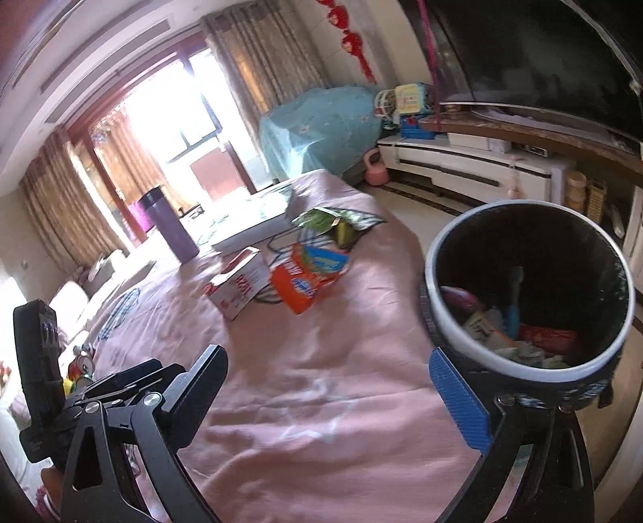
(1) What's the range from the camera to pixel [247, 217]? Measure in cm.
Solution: About 46.0 cm.
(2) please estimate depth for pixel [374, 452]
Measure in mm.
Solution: About 120 mm.
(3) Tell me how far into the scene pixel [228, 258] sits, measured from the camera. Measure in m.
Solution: About 0.425 m.
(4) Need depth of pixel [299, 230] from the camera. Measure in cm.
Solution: About 38.4 cm.
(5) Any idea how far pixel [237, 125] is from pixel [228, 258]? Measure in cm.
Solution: About 225.3 cm.
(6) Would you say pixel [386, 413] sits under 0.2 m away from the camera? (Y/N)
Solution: Y.
